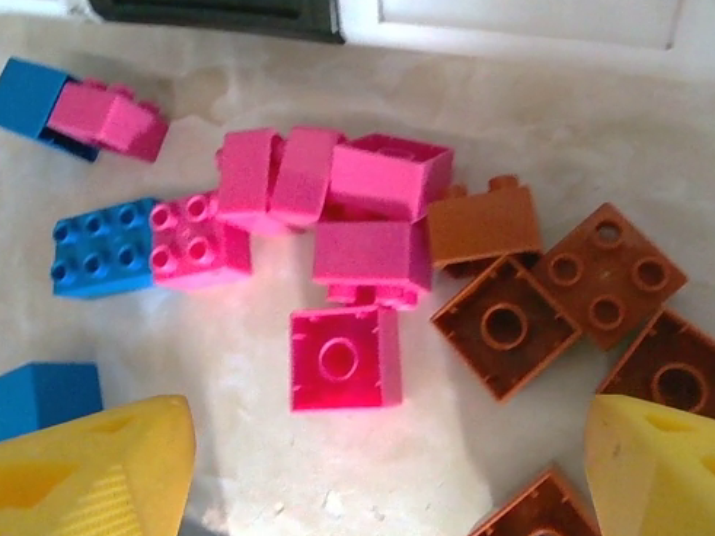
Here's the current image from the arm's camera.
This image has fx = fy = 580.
Need the left-right offset of the orange brick seen at (610, 278) wrt the fingertips. Give it in centimeters. A rough figure will do. Don't use digits. right: six centimetres
Need the left-right offset of the blue brick seen at (41, 395) wrt the fingertips. Give it in centimeters. A rough figure will do. Don't use digits. left: twelve centimetres
does the gripper's pointing line pass within 2 centimetres of the pink brick seen at (345, 348)
(Y/N) N
How far in front of the end effector tip, along its axis, is the pink brick seen at (345, 348)? Give it in centimeters. A rough figure will do. Don't use digits. eight centimetres
